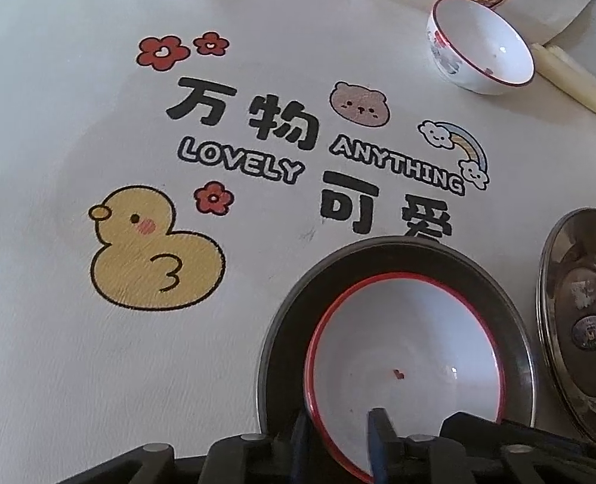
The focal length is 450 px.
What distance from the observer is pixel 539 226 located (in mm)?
280

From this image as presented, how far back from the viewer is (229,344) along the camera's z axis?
19.9 cm

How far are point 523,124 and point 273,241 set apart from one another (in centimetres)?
23.0

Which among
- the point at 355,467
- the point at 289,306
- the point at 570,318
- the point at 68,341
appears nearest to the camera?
the point at 355,467

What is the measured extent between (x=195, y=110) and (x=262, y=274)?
0.10 m

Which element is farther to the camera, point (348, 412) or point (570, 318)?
point (570, 318)

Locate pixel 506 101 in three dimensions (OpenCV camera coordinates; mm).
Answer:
(163, -118, 318)

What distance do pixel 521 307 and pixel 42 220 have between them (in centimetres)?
27.4

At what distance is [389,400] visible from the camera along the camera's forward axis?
167mm

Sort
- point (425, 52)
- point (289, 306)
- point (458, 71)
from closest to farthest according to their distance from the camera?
point (289, 306), point (458, 71), point (425, 52)

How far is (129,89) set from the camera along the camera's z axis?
0.23 m

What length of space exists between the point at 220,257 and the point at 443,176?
0.15m

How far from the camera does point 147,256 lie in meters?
0.20

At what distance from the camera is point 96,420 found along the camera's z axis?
0.17 metres

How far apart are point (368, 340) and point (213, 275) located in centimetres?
8.2

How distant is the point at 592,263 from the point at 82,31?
377mm

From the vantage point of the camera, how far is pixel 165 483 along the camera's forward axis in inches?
3.14

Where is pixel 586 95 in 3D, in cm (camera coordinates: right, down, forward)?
(26.2, -15.0, 33.9)

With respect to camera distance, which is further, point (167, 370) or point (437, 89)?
point (437, 89)

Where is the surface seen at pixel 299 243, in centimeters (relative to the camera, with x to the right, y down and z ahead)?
(0.1, 0.1, 22.6)

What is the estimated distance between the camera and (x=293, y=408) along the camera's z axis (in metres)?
0.14

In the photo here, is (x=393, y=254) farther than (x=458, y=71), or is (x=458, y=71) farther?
(x=458, y=71)

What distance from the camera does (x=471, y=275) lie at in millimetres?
178
